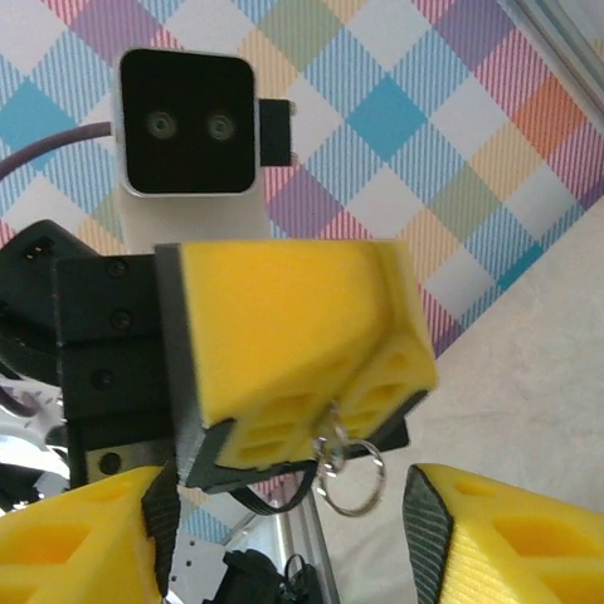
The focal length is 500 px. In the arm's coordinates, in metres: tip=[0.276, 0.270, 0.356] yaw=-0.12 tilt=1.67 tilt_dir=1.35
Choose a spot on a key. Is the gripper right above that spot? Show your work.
Key: pixel (329, 438)
Spot straight below the gripper: (289, 490)
Error right in the picture ≈ 0.009 m
Error up in the picture ≈ 0.012 m
Picture right, in the arm's axes = (cos(yaw), sin(yaw)) = (cos(-0.12), sin(-0.12)) = (0.993, -0.120)
Picture up, in the arm's axes = (-sin(yaw), cos(yaw)) = (0.120, 0.993)
Move = error right × picture right + error up × picture up = 0.009 × (0.993, -0.120) + 0.012 × (0.120, 0.993) = (0.010, 0.011) m
Target = tip + move = (0.276, 0.270) + (0.010, 0.011) = (0.286, 0.281) m
Distance to move = √(0.010² + 0.011²) = 0.015 m
Lined up (within 0.02 m)? 0.015 < 0.02, so yes
